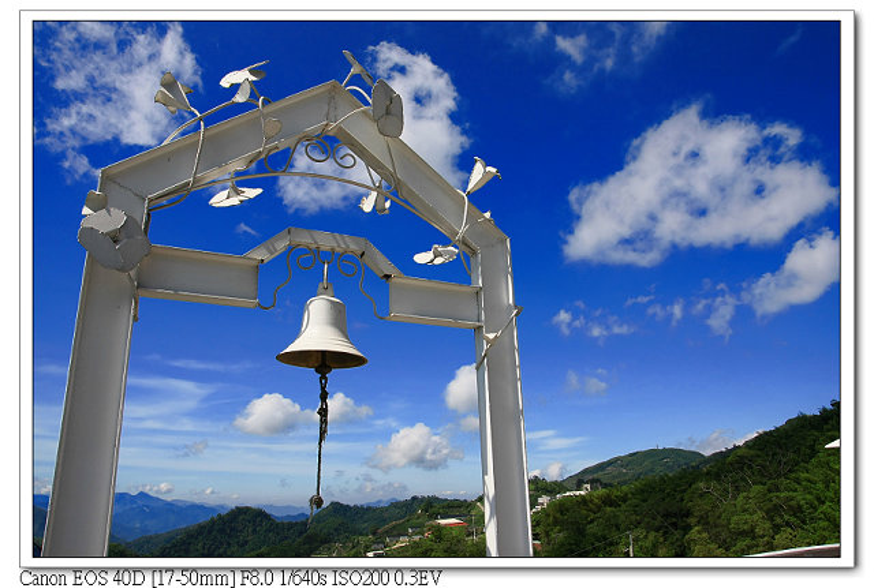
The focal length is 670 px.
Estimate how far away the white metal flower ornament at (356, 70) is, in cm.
305.3
